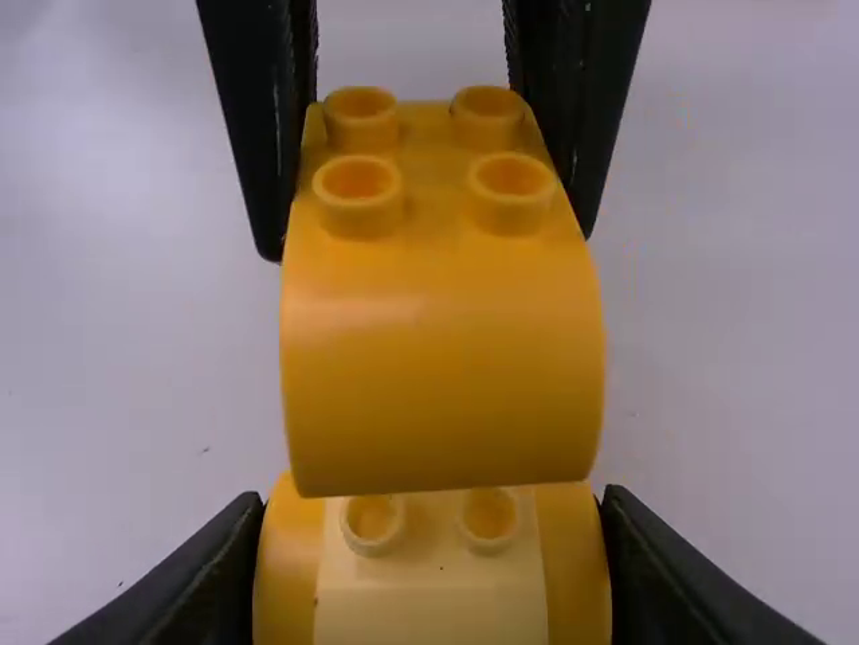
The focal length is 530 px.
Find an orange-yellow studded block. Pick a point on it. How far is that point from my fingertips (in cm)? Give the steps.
Where the fingertips would meet: at (435, 521), depth ≈ 9.5 cm
Orange-yellow studded block: at (443, 352), depth ≈ 5.3 cm
Forward = object depth - fingertip depth = 5.3 - 9.5 = -4.2 cm
Right of the fingertips ≈ 0.1 cm
Down from the fingertips ≈ -3.2 cm
Distance = √(forward² + right² + down²) = √((-4.2)² + 0.1² + (-3.2)²) = 5.3 cm
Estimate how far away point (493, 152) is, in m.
0.070
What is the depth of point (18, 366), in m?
0.142
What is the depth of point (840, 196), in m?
0.174
